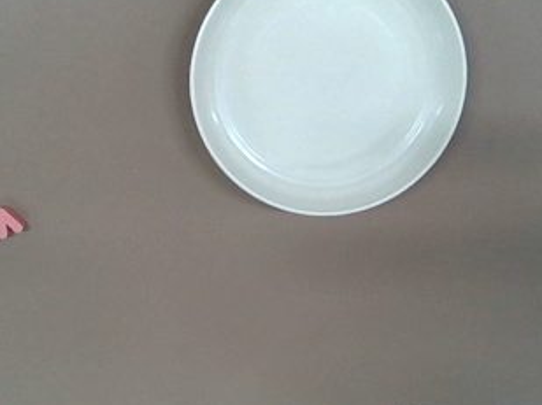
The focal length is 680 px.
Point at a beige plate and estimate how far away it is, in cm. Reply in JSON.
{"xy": [327, 78], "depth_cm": 50.4}
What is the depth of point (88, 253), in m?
0.549
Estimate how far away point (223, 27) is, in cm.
48.5
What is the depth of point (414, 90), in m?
0.503
